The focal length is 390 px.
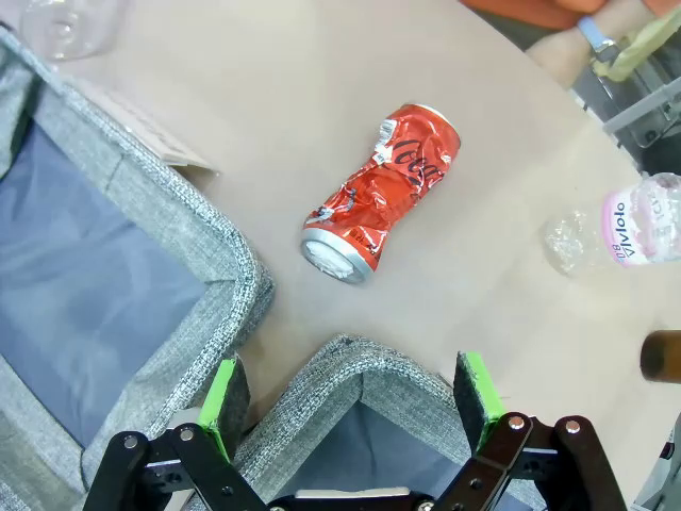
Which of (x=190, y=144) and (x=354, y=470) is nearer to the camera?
(x=354, y=470)

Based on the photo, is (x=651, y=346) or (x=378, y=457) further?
(x=651, y=346)

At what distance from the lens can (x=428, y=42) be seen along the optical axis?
30.3 centimetres

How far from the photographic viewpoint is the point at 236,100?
268mm

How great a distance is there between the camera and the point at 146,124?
24.8 cm

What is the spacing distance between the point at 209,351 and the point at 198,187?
14.8 cm

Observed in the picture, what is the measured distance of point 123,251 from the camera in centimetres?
23.3

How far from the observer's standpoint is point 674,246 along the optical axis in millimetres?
175

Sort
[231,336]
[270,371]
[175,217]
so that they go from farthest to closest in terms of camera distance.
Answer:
1. [270,371]
2. [175,217]
3. [231,336]

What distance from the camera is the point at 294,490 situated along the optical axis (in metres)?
0.225

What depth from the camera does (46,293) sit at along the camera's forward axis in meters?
0.222

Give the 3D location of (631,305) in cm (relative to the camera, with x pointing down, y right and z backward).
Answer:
(4.2, 28.6, -30.0)

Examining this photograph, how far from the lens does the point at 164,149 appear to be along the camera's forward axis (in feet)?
0.656

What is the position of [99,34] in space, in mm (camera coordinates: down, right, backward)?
(-208, -220, -257)

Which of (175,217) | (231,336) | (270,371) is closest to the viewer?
(231,336)

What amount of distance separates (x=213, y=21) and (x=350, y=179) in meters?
0.195

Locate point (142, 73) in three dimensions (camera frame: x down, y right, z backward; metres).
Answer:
(-0.154, -0.162, -0.259)

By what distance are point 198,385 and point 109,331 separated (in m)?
0.129

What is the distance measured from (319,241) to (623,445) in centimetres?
36.0

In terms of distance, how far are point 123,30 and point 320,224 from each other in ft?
0.859

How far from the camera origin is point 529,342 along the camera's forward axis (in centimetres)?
27.8

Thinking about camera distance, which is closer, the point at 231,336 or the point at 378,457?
the point at 231,336

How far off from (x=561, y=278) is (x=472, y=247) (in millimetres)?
91
